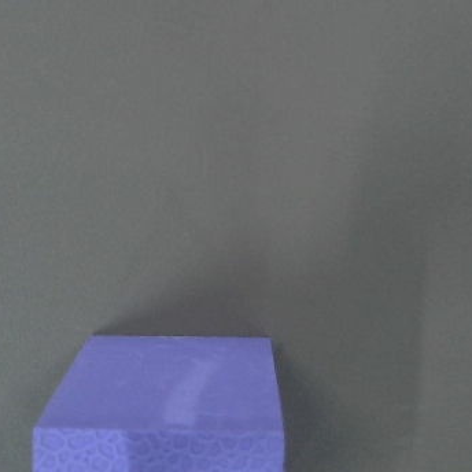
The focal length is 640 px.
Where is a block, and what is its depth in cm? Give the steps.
Location: (147, 408)
Opposite edges: (45, 409), (280, 409)
Span in pixels = 280 - 45 = 235 px
Real span ≈ 6.1 cm
Depth = focal length * real span / span in pixels = 640 * 6.1 / 235 = 16.6 cm
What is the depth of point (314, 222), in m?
0.21
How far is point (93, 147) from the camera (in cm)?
20.9
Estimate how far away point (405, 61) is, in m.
0.20
